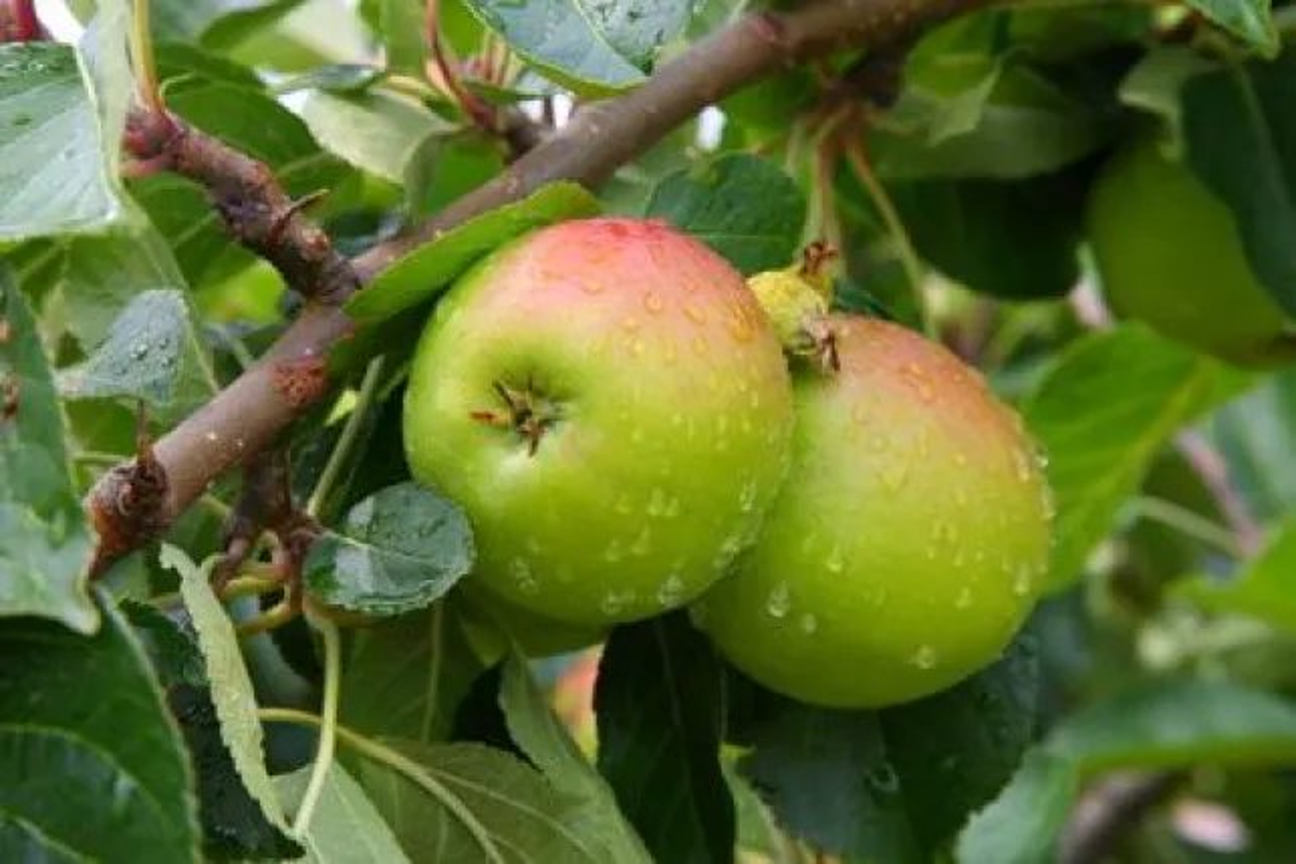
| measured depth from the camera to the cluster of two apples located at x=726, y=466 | 552 mm |
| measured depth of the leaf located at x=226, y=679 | 538 mm |
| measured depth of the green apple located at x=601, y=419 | 545 mm |
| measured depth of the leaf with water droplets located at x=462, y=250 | 574 mm |
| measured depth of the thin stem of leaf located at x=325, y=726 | 574 mm |
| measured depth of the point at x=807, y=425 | 597 mm |
